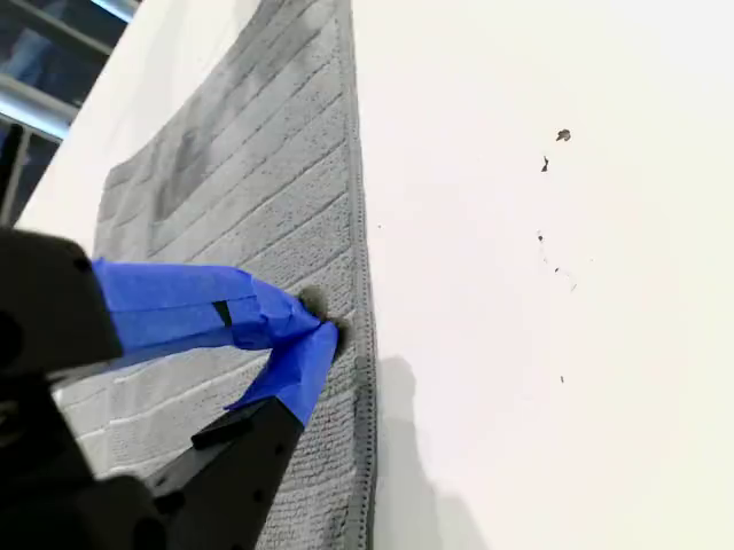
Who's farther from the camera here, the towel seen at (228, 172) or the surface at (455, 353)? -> towel seen at (228, 172)
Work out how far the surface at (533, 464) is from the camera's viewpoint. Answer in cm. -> 11.5
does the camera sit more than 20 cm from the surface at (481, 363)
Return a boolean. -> False
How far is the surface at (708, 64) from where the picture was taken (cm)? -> 11.3
